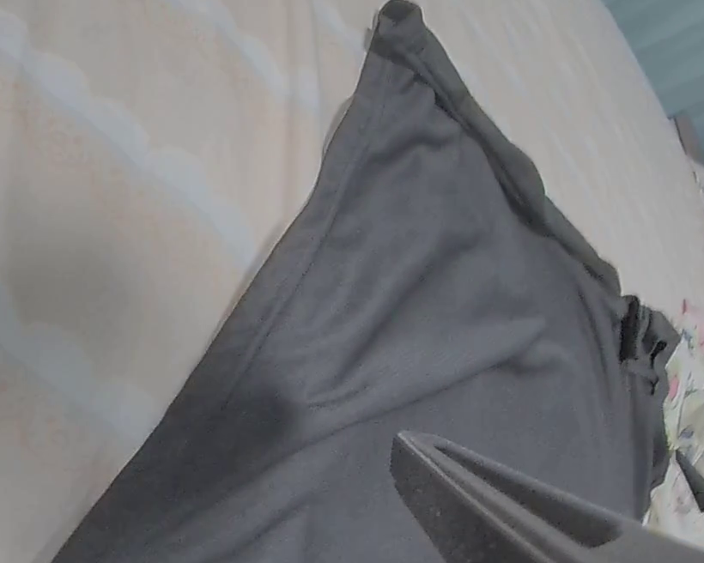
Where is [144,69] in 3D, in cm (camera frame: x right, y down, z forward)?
(-7.4, -8.1, 14.3)

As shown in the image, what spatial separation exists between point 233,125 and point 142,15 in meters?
0.061

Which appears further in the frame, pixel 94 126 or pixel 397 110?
pixel 397 110

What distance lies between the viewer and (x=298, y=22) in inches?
7.99

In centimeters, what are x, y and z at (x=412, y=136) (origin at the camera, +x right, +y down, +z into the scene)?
(3.4, -7.3, 23.2)

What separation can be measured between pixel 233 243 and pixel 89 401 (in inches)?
2.95

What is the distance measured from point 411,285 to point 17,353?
16.3 cm

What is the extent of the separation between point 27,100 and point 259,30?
0.115m

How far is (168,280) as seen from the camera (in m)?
0.139

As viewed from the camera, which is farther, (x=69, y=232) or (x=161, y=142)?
(x=161, y=142)

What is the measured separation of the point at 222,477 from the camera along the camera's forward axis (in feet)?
0.448

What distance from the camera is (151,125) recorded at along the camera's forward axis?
0.466 ft

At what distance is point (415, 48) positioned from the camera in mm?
235

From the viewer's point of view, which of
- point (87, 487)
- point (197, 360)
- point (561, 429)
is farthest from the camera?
point (561, 429)

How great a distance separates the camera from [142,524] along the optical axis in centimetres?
11.7

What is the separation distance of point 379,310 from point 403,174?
71 millimetres

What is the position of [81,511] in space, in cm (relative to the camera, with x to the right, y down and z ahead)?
(-7.4, 7.3, 10.9)

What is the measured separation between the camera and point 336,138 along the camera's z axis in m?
0.199

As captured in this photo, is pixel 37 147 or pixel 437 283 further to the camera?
pixel 437 283

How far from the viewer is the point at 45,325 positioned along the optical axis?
0.357 feet

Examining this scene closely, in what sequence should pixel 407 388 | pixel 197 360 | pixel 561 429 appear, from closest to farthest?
1. pixel 197 360
2. pixel 407 388
3. pixel 561 429

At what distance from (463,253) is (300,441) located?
0.134m

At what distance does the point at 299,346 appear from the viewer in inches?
6.48
